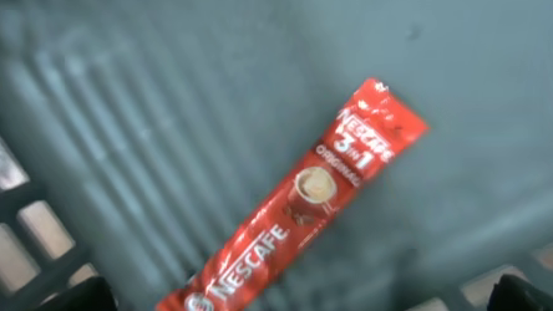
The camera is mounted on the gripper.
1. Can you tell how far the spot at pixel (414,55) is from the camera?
About 17.6 cm from the camera.
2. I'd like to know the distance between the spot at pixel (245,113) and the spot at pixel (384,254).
Straight line: 9.6 cm.
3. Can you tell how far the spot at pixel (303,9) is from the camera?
Somewhere near 17.6 cm.
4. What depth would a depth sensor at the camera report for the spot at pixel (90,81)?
Close to 18.9 cm.
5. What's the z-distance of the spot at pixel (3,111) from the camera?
Looks like 18.7 cm.
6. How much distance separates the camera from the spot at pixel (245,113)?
Its depth is about 18.7 cm.
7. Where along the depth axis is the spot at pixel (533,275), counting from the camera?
About 17.0 cm from the camera.
